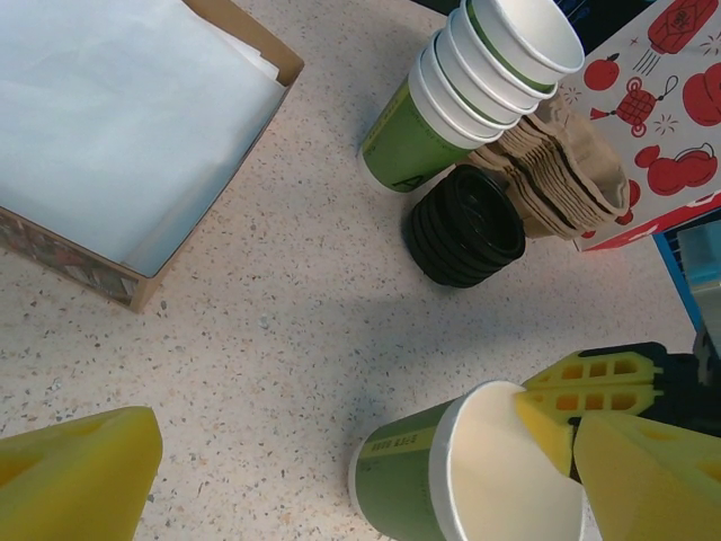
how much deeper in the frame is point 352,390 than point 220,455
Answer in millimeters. 59 mm
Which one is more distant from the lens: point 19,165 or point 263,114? Point 263,114
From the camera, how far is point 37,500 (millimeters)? 61 mm
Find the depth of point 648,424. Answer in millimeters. 81 mm
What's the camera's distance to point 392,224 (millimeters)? 393 mm
